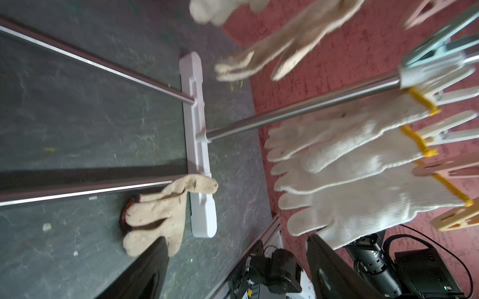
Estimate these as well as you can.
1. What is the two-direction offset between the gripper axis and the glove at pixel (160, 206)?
left by 12 cm; down by 11 cm
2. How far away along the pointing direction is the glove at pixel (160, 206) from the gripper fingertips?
13 cm
